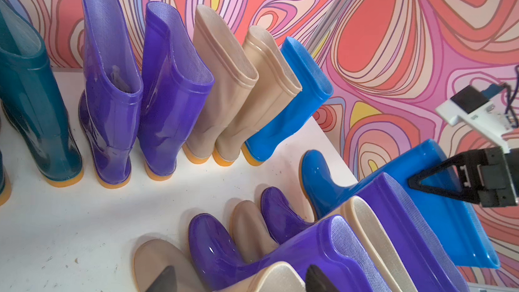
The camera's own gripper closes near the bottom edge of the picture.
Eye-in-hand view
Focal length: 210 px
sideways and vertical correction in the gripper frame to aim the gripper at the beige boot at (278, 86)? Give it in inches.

2.6 in to the right and 1.2 in up.

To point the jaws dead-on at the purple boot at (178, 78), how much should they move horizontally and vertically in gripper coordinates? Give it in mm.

73 mm to the left and 56 mm up.

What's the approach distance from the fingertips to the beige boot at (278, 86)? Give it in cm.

31.1 cm.

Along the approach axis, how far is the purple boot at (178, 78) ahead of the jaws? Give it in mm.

196 mm.

